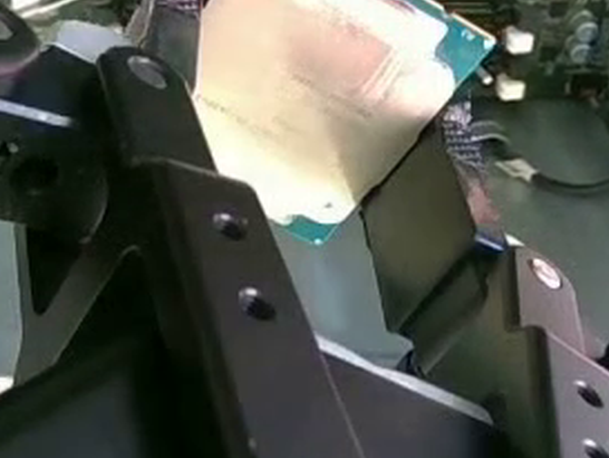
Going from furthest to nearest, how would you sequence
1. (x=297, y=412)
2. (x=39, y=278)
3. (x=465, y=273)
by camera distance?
1. (x=465, y=273)
2. (x=39, y=278)
3. (x=297, y=412)

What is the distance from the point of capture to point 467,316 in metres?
0.124

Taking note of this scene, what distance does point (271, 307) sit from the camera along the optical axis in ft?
0.262

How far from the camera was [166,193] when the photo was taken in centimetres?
8.6

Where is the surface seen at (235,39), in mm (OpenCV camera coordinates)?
(-11, -30, 137)

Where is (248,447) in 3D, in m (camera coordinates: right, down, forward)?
(-0.004, 0.016, 0.065)

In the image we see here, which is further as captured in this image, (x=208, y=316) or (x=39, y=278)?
(x=39, y=278)

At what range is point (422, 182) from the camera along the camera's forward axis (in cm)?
14.7

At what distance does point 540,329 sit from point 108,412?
0.056m

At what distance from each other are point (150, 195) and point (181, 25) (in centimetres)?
4.7

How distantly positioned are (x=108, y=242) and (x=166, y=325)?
0.060 ft

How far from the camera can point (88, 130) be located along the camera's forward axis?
102 mm

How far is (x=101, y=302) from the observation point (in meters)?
0.091

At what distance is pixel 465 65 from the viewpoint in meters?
0.143

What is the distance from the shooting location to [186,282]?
0.253ft

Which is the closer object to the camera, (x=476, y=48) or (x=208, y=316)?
(x=208, y=316)

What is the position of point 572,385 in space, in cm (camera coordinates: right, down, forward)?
(2.8, 1.6, 9.7)

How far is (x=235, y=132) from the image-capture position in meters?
0.149

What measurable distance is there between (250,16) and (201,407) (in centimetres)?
8.0

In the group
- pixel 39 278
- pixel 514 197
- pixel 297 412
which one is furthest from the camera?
pixel 514 197

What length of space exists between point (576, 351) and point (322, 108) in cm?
6.1

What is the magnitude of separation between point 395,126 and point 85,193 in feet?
0.202
